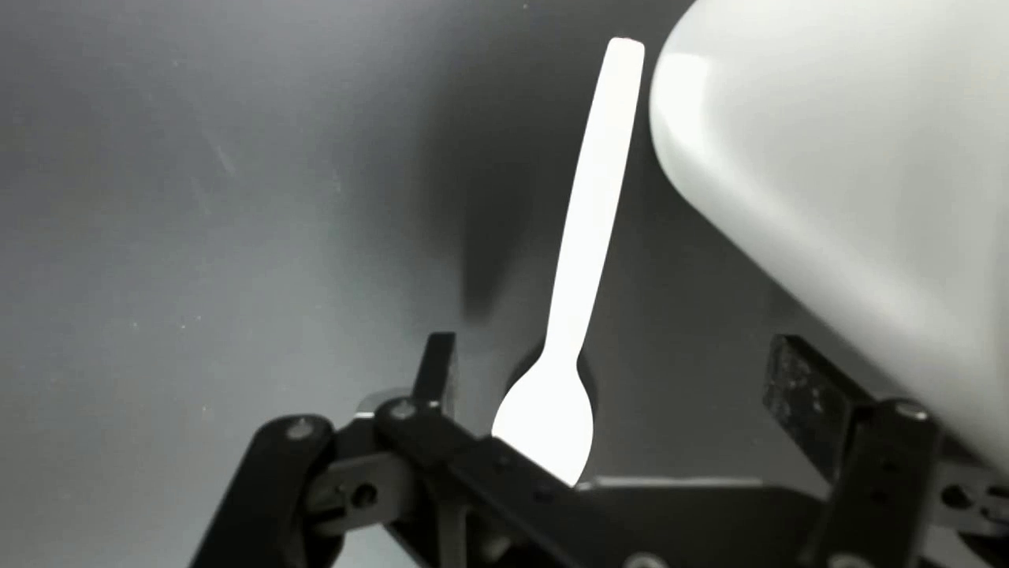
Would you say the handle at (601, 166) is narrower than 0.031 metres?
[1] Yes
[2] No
[1] Yes
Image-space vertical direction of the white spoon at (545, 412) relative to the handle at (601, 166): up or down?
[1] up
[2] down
[2] down
